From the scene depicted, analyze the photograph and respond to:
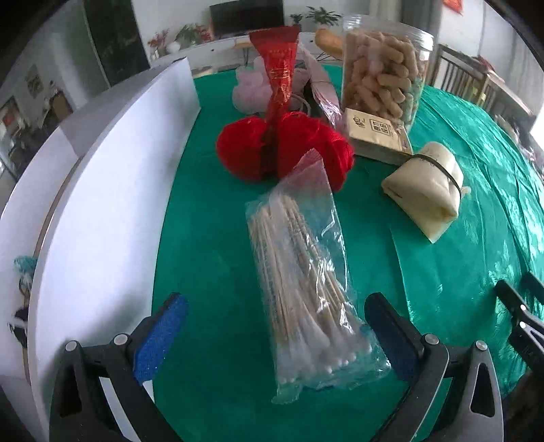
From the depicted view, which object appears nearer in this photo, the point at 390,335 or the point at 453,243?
the point at 390,335

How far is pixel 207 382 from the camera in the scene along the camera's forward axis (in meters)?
0.10

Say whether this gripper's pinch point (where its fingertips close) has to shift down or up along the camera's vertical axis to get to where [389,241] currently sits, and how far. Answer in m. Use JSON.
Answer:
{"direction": "up", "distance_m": 0.028}

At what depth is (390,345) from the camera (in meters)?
0.07

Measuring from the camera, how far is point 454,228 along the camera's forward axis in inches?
5.86

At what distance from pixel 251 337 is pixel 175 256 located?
8.6 cm

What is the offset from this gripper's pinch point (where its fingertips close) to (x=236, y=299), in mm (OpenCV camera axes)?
(-26, 10, 4)

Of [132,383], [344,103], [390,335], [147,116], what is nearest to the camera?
[132,383]

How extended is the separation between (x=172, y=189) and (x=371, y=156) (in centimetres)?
20.8

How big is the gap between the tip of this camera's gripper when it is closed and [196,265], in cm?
6.3

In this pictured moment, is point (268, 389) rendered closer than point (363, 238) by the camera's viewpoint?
Yes

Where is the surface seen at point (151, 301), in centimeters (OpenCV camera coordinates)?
(-9.5, 5.2, 13.4)

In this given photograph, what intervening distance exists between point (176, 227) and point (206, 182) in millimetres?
53

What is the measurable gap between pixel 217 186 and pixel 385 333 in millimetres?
174

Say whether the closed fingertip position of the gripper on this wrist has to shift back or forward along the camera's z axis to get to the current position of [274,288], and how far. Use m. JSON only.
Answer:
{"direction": "back", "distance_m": 0.024}

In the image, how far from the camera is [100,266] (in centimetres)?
8.5

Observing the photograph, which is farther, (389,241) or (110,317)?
(389,241)

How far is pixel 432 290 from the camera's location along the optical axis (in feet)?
0.41

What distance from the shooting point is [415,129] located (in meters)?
0.23

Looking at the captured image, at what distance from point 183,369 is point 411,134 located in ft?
1.16

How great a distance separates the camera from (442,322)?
11.0 cm

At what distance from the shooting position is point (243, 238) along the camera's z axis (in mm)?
157

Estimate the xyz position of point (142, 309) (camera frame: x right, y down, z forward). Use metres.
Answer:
(-0.095, 0.055, 0.121)

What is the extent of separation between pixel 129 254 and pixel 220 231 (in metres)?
0.07

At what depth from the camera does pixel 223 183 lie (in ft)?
0.62

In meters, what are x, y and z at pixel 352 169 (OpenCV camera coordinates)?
(0.075, -0.062, 0.188)

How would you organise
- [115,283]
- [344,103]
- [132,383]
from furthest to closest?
[344,103]
[115,283]
[132,383]
